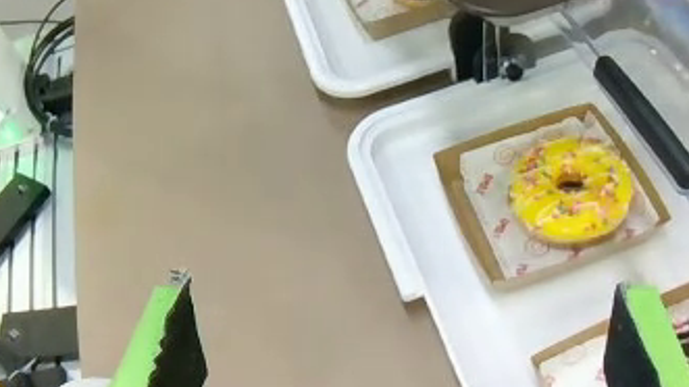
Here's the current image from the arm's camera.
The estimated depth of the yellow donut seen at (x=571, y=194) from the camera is 54.5 centimetres.
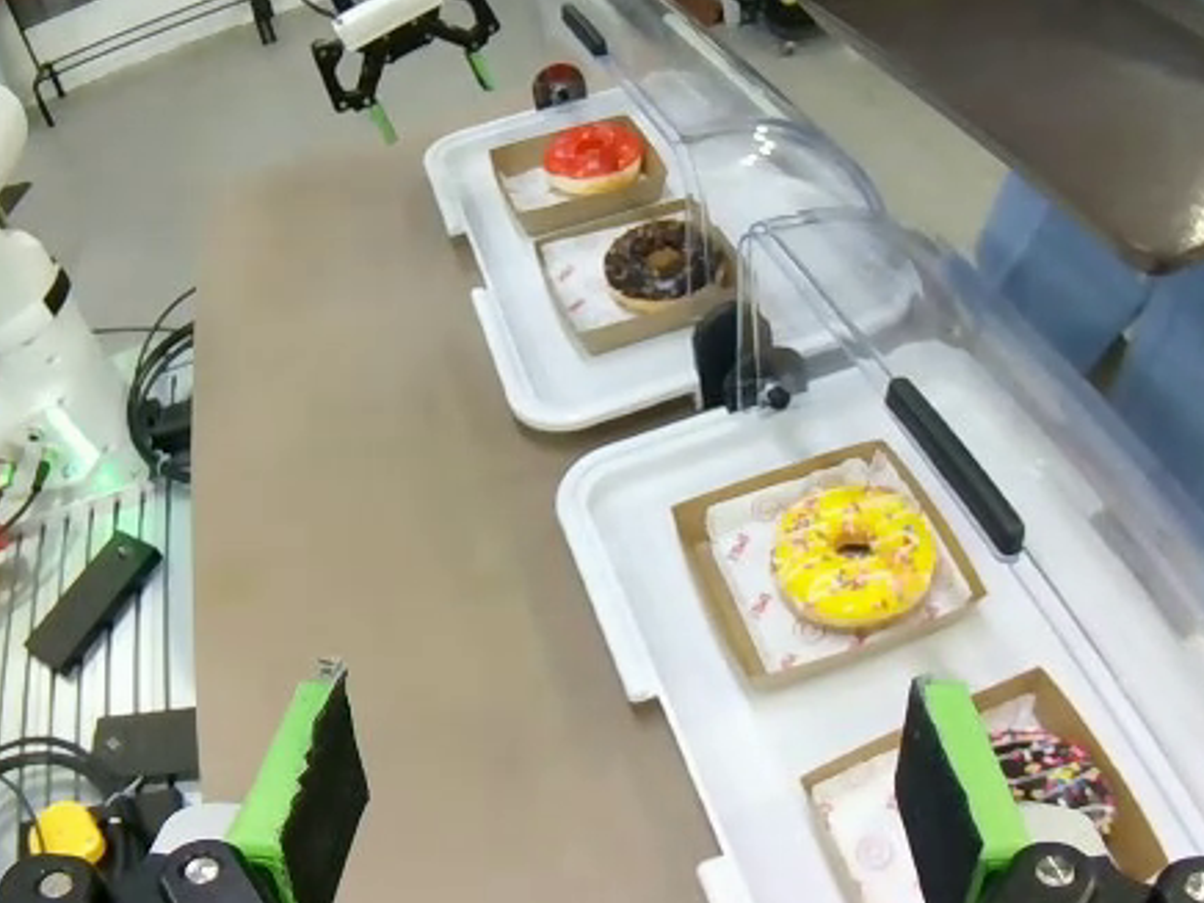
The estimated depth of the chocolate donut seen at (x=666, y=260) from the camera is 76.8 centimetres.
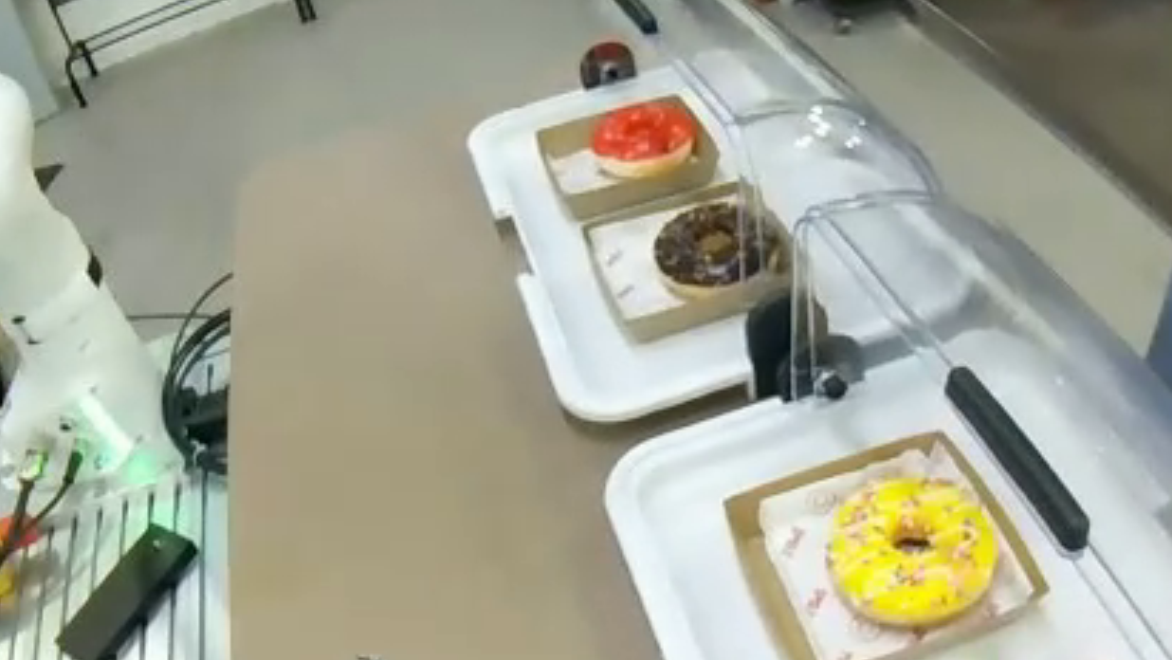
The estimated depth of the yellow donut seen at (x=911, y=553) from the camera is 56.6 centimetres.
